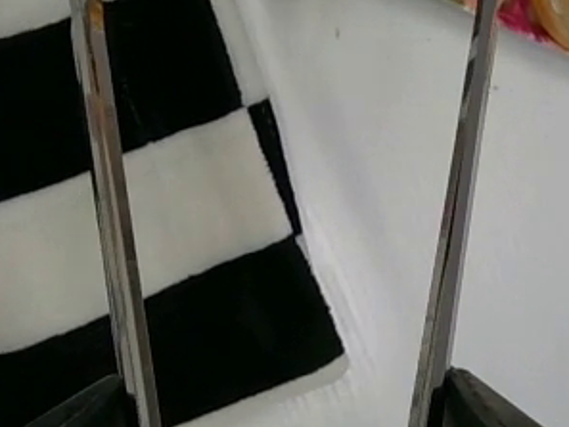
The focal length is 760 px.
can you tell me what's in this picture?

a black and white patterned piece of fabric lies on a white surface, seen between two thin metal gripper fingers, with a bit of something colourful in the top right corner.

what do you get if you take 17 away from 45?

45 minus 17 is 28.

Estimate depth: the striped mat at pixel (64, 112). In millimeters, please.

317

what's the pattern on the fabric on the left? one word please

checked

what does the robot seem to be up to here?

it might be about to handle the cloth, but the gripper is open and empty so it's hard to say.

